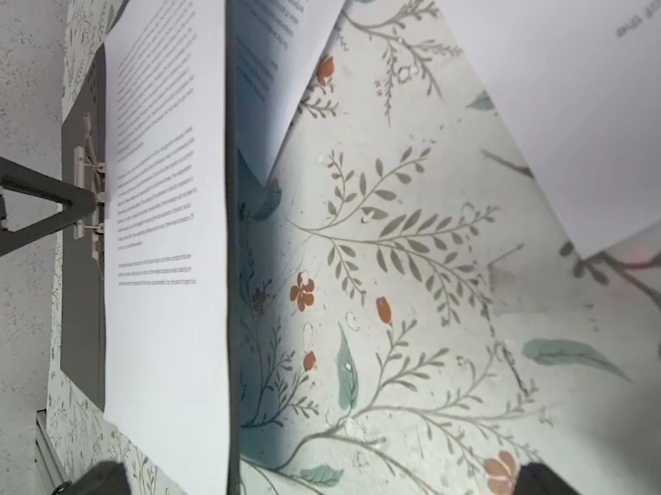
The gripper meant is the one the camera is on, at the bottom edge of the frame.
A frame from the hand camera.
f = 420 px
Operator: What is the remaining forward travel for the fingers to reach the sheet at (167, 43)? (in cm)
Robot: about 21.6 centimeters
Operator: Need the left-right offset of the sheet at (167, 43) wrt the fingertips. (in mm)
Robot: left: 91 millimeters
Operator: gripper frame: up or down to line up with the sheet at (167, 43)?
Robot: up
